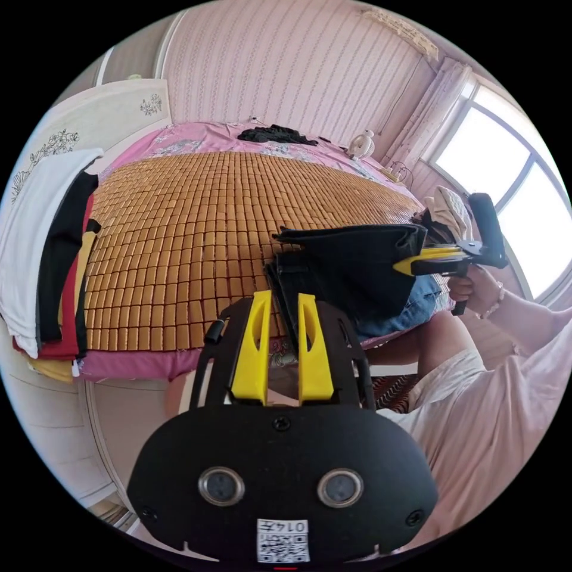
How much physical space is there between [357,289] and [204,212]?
436 millimetres

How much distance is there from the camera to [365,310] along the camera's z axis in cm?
34.4

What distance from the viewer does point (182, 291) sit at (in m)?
0.282

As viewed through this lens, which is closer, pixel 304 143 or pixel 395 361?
pixel 395 361

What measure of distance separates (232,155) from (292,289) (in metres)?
0.769

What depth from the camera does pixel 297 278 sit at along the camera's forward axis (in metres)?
0.341

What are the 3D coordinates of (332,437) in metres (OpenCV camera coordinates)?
(0.014, 0.047, 0.041)

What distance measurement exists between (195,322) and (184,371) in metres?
0.092

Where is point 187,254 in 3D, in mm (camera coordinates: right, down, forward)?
(-219, -80, 320)

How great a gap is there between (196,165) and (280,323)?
730mm

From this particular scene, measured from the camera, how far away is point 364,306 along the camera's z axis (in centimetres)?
34.8

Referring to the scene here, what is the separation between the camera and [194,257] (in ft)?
1.050

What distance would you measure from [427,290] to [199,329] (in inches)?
26.42

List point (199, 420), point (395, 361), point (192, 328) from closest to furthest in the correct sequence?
1. point (199, 420)
2. point (192, 328)
3. point (395, 361)

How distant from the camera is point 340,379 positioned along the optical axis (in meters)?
0.065

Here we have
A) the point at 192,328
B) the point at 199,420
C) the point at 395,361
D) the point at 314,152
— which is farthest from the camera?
the point at 314,152

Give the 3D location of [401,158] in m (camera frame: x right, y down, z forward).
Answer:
(1.498, -1.756, 1.481)

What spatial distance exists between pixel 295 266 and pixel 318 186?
0.512 metres

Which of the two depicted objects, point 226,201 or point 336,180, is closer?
point 226,201

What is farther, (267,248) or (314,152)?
(314,152)

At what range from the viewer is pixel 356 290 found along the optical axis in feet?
1.173

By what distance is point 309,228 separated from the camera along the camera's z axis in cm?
45.7

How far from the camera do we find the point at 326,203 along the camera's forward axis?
579 millimetres
